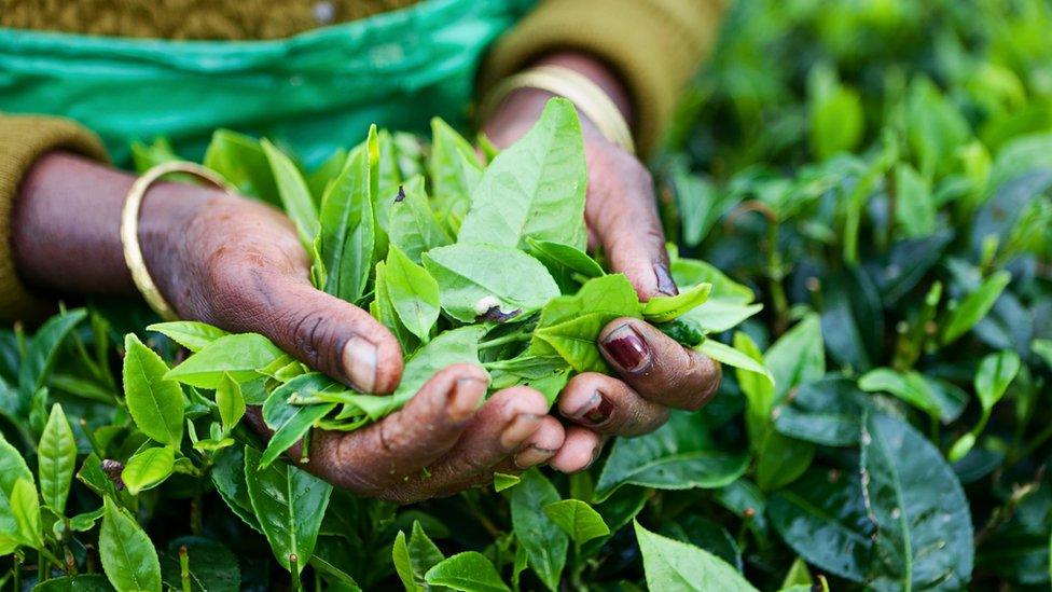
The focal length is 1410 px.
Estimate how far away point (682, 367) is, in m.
0.453
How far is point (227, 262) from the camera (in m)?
0.463
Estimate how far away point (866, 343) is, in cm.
58.6
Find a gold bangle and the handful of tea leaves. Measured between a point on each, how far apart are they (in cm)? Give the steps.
Gold bangle: at (134, 229), depth ~ 51.8 cm
Handful of tea leaves: at (444, 272), depth ~ 44.9 cm
Difference across the image ~ 11.9 cm
Depth difference = 51.8 - 44.9 = 6.9 cm
Distance = sqrt(difference across the image**2 + depth difference**2) = sqrt(11.9**2 + 6.9**2) = 13.8 cm
